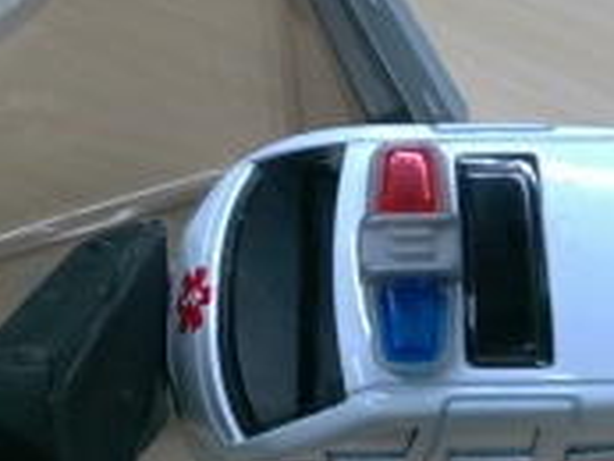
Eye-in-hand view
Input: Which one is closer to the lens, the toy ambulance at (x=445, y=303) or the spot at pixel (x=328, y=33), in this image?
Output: the toy ambulance at (x=445, y=303)
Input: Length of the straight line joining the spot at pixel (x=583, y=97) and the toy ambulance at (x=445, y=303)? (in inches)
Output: 12.5 inches
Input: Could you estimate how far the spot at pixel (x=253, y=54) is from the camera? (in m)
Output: 0.304 metres
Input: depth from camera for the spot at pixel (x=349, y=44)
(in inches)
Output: 8.2 inches
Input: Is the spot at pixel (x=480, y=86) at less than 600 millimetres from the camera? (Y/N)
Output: Y
